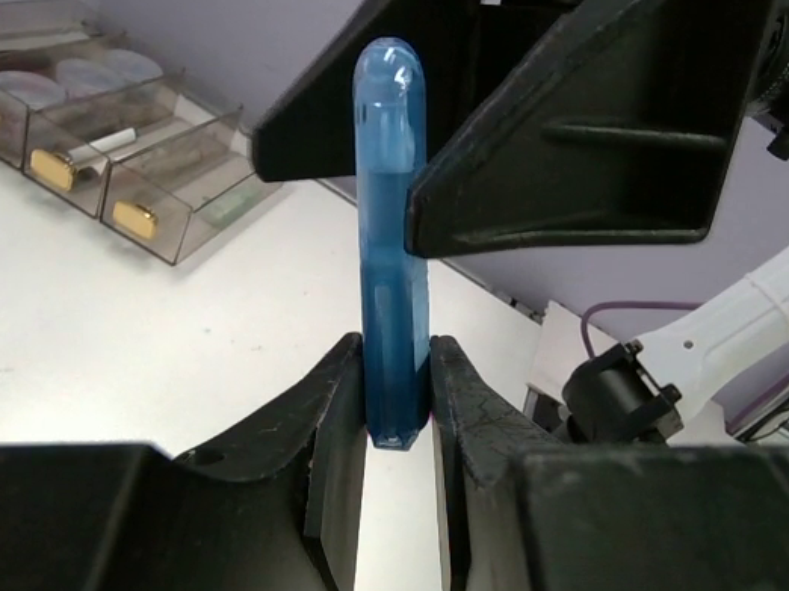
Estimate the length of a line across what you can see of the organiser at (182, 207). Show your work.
Actual size ≈ 10.3 cm
Opposite edges: (157, 143), (211, 238)
Size in the image = √((211 - 157)² + (238 - 143)²) = 109 px
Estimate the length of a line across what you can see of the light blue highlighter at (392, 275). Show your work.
Actual size ≈ 8.0 cm
Opposite edges: (388, 38), (395, 448)
Size in the image = √((395 - 388)² + (448 - 38)²) = 410 px
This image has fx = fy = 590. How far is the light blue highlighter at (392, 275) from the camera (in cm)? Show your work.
Distance from the camera = focal length · actual size / size in the image = 590 · 8.0 / 410 = 11.5 cm
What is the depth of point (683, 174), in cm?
13.6
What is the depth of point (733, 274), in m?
0.705
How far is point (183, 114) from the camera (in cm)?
70.4
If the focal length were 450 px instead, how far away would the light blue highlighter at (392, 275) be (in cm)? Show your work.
Distance from the camera = focal length · actual size / size in the image = 450 · 8.0 / 410 = 8.8 cm
